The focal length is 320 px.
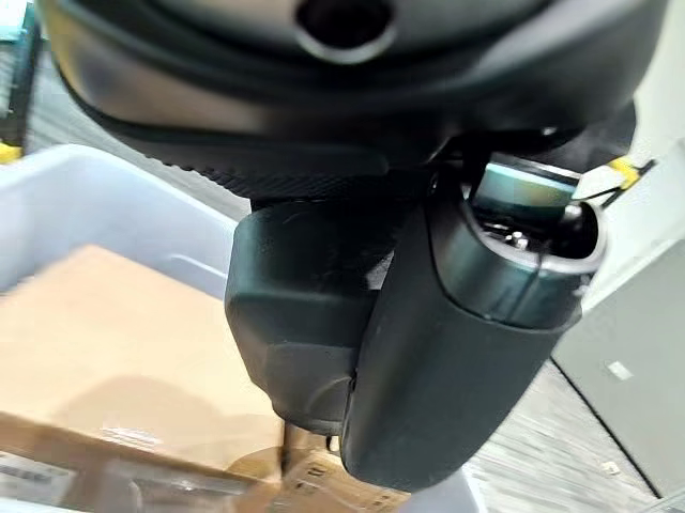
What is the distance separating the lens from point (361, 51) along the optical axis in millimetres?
45

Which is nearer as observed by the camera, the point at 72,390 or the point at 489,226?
the point at 489,226

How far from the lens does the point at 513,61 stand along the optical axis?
0.04 meters

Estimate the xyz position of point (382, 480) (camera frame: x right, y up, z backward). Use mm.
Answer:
(8, -63, -100)

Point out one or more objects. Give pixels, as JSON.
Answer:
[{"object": "flat cardboard box", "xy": [117, 352]}]

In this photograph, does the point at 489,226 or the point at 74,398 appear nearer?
the point at 489,226

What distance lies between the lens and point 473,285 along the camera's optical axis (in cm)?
5.9

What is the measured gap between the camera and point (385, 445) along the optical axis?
8.9 centimetres

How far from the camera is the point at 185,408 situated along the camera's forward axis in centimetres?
27.3

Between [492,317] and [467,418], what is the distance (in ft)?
0.10

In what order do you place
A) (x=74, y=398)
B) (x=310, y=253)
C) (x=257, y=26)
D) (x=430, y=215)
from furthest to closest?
(x=74, y=398), (x=310, y=253), (x=430, y=215), (x=257, y=26)

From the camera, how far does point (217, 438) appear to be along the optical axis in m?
0.27

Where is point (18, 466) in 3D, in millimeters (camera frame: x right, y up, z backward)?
(-228, -130, -215)

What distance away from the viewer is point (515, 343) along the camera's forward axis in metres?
0.06

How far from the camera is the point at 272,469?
280mm

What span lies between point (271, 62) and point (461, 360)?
0.207 feet

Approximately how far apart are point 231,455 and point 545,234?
293 millimetres
